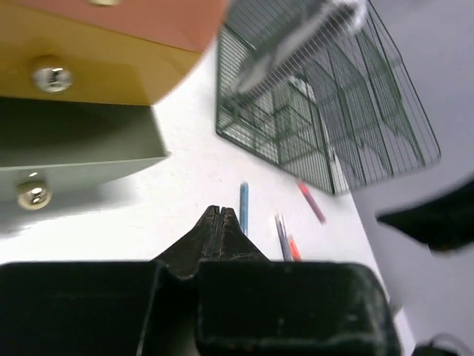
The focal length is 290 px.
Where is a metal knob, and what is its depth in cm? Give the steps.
Position in the image: (33, 194)
Opposite edges: (34, 182), (34, 209)
Size in the image = 209 − 182 = 27 px
True size ≈ 2.1 cm
Distance = focal length × true size ÷ size in the image = 290 × 2.1 ÷ 27 = 22.6 cm
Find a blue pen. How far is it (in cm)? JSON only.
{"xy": [244, 187], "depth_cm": 48.9}
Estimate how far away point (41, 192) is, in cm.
21.8
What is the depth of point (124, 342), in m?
0.03
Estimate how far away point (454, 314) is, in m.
0.72
